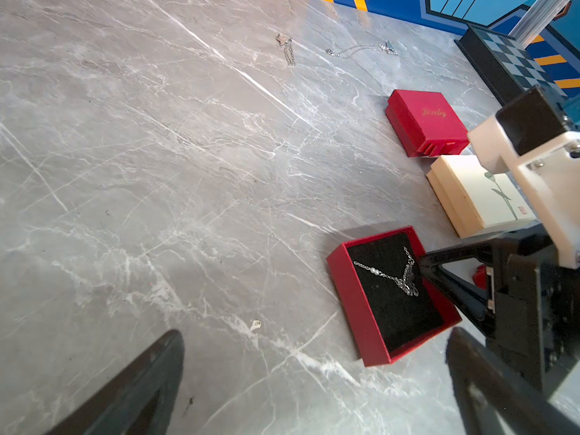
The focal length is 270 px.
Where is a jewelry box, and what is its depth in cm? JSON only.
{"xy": [351, 300], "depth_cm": 20.8}
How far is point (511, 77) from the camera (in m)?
0.503
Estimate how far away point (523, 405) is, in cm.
6.5
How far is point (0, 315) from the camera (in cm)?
15.7
